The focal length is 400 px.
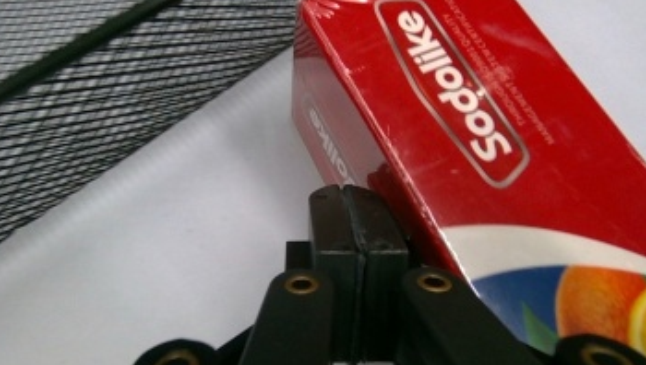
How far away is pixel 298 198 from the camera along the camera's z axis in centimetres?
14.4

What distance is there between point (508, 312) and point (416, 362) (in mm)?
20

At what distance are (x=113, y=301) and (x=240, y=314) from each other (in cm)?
4.1

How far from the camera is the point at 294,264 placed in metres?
0.087

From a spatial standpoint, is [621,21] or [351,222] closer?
[351,222]

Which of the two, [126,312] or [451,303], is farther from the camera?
[126,312]

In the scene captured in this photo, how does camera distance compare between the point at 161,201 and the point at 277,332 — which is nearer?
the point at 277,332

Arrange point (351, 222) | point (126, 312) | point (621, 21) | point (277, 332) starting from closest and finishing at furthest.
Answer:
point (277, 332) < point (351, 222) < point (126, 312) < point (621, 21)

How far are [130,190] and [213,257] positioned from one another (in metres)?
0.038

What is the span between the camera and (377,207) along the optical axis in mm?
91

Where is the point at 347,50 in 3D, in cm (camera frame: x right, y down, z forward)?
(0.7, -3.6, 11.0)

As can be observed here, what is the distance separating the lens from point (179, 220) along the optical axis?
0.135 metres

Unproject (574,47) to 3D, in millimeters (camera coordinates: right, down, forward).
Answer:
(107, -57, 174)

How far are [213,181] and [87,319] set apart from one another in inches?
2.33

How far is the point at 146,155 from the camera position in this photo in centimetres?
14.2

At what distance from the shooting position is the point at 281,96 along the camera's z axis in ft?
0.511

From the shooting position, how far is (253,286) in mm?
131

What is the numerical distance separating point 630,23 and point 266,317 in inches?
8.16

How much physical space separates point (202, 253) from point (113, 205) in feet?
0.116

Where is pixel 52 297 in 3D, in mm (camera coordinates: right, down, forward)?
(-86, 37, 123)

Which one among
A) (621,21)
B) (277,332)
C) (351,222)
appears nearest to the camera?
(277,332)

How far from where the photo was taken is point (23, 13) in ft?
0.507

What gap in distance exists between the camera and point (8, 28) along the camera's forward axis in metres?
0.152
